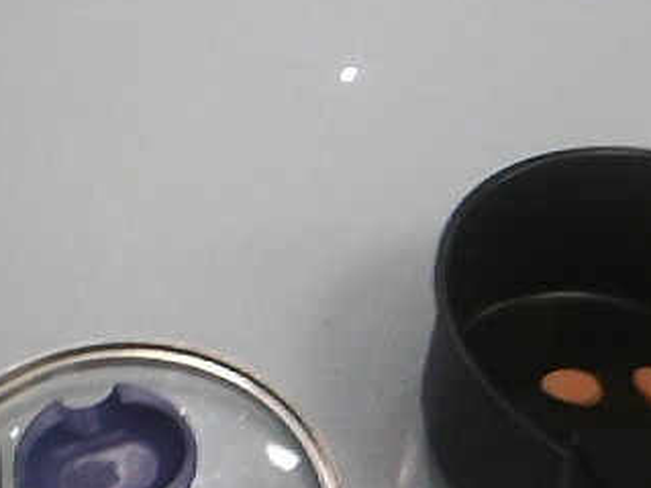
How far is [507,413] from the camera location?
1.072 ft

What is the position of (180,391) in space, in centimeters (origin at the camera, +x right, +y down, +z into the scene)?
(-6.2, 6.3, 42.3)

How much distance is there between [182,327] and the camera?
17.60 inches

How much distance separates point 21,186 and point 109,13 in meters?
0.158

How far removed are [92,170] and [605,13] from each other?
34.2 centimetres

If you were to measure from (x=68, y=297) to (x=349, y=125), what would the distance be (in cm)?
18.6

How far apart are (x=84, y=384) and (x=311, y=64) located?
254 millimetres

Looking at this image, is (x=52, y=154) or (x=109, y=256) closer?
(x=109, y=256)

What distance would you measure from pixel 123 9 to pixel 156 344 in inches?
10.51

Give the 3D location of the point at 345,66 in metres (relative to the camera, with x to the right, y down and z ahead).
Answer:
(0.012, -0.104, 0.590)

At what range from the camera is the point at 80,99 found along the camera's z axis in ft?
1.815

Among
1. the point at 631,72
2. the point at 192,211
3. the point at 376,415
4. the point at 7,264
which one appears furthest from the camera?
the point at 631,72

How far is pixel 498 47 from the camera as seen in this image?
613 millimetres

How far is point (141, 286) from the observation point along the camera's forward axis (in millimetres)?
462

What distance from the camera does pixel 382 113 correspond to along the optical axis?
1.844ft

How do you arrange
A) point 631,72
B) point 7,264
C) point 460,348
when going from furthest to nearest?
point 631,72, point 7,264, point 460,348

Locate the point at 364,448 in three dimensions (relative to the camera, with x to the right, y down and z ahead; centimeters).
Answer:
(1.6, 8.4, 41.0)

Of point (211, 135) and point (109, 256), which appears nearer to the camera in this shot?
point (109, 256)

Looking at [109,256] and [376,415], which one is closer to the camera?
[376,415]

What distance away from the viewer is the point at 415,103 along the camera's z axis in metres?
0.570

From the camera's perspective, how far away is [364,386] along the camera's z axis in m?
0.429

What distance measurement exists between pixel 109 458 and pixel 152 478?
1.8cm

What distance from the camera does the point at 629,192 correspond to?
0.418 meters
